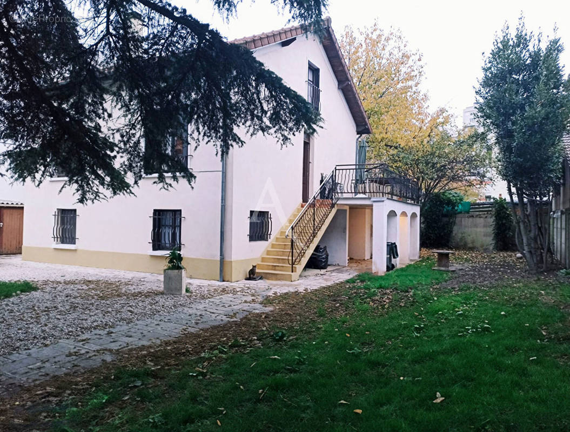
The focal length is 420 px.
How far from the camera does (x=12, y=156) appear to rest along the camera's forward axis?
5.63 m

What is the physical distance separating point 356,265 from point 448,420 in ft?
38.3

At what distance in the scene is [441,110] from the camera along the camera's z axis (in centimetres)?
2344

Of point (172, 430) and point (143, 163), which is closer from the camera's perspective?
point (172, 430)

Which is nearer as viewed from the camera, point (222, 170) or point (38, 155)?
point (38, 155)

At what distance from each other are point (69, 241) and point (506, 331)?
1385 centimetres

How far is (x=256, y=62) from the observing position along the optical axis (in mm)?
5812

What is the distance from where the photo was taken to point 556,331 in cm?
516

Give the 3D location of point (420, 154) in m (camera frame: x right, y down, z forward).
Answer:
(6.21, -2.82, 19.14)

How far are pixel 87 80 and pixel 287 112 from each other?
2742 mm

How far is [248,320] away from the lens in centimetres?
670

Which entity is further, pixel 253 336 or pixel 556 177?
pixel 556 177

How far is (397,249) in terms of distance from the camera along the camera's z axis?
543 inches

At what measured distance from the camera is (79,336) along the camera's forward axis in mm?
5848

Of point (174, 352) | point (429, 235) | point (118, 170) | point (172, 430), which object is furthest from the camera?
point (429, 235)

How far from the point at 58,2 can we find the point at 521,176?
10.1 m

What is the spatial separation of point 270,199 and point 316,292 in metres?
4.06

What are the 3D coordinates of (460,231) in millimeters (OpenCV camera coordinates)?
(7812, 687, 18578)

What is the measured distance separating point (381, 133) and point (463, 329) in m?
19.3

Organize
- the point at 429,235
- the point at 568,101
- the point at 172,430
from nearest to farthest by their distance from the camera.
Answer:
the point at 172,430 < the point at 568,101 < the point at 429,235

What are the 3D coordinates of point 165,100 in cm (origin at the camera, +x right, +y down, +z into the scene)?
(-166, -161, 580)

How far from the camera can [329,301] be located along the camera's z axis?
829 cm

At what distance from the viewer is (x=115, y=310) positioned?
7422mm
